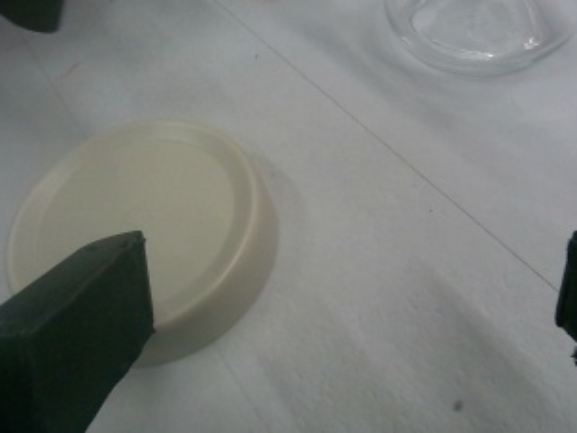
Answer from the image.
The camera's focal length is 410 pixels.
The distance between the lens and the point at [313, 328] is 0.125 meters.
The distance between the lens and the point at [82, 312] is 0.066 meters.
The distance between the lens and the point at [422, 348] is 0.118 meters.
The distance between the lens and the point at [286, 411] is 0.115 meters.
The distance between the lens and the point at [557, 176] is 0.140 meters.
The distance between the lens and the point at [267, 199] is 0.143 meters.
